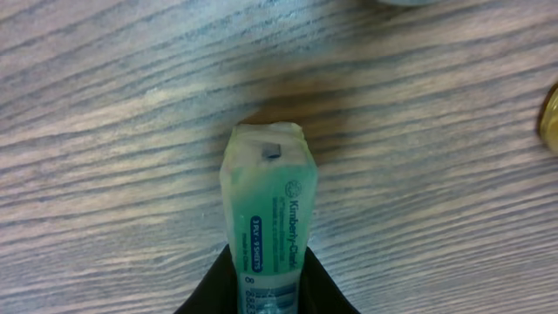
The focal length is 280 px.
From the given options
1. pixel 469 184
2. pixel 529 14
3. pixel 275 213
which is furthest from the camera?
pixel 469 184

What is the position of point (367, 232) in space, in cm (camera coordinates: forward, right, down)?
(13.0, 4.2, 3.5)

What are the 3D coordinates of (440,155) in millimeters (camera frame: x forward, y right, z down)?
(118, 69, 0)

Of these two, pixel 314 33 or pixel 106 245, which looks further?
pixel 106 245

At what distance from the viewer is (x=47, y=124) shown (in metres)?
0.115

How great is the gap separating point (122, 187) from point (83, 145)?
23mm

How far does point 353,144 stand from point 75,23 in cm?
11.6

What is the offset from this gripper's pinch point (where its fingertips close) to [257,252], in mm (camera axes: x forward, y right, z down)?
(-25, -4, -11)

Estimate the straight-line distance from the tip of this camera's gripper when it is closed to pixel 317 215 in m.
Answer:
0.038

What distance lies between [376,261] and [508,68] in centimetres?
9.7

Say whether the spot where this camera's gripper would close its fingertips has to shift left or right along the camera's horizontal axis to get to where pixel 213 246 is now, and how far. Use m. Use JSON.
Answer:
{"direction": "left", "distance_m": 0.029}

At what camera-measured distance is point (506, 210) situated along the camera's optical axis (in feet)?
0.413

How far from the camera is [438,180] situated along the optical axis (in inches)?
4.79

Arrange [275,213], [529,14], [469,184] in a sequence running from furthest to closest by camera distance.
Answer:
[469,184] > [529,14] > [275,213]

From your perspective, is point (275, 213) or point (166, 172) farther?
point (166, 172)

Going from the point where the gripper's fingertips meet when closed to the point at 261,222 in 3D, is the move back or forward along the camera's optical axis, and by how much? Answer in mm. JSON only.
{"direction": "back", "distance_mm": 27}

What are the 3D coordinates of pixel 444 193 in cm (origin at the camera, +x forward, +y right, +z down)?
(12.3, 7.4, 1.6)

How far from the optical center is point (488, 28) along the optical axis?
0.338 ft

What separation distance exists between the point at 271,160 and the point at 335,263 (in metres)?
0.089

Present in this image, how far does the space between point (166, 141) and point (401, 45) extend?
0.327 feet

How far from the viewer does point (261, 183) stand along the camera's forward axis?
0.218ft

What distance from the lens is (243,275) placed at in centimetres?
7.3

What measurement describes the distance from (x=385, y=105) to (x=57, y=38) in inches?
5.04

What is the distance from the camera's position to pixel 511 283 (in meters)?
0.138

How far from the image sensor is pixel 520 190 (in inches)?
4.84

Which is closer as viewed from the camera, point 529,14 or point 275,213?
point 275,213

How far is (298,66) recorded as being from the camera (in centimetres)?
10.8
